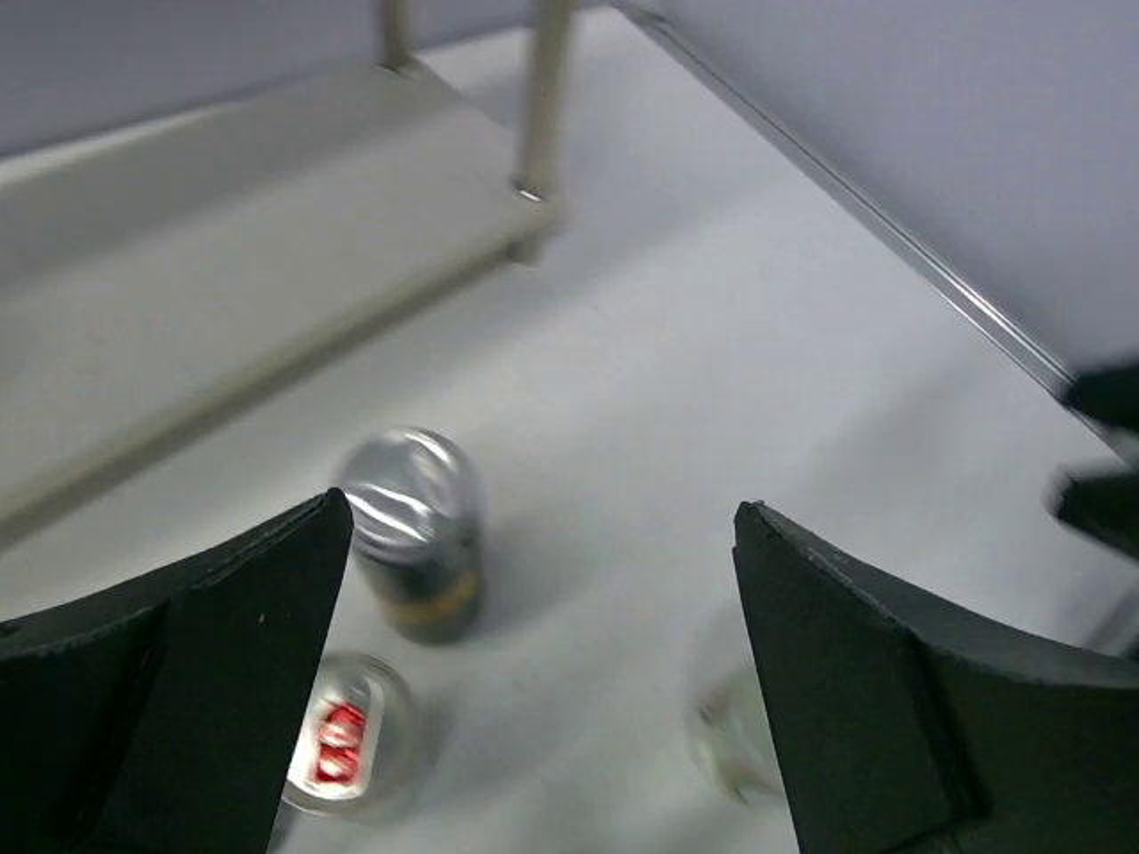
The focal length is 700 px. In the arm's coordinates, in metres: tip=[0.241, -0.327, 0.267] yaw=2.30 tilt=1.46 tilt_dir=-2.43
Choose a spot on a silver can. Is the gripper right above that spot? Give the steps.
Silver can: at (358, 757)
Spot straight below the gripper: (473, 728)
Error right in the picture ≈ -0.043 m
Error up in the picture ≈ -0.033 m
Picture right, in the arm's axes = (cos(yaw), sin(yaw)) = (cos(2.30), sin(2.30)) = (-0.666, 0.746)
Picture up, in the arm's axes = (-sin(yaw), cos(yaw)) = (-0.746, -0.666)
Move = error right * picture right + error up * picture up = -0.043 * (-0.666, 0.746) + (-0.033) * (-0.746, -0.666) = (0.053, -0.010) m
Target = tip + move = (0.241, -0.327) + (0.053, -0.010) = (0.294, -0.337) m
Distance to move = sqrt(0.053^2 + (-0.010)^2) = 0.054 m
Lined up (within 0.02 m)? 0.054 >= 0.02, so no
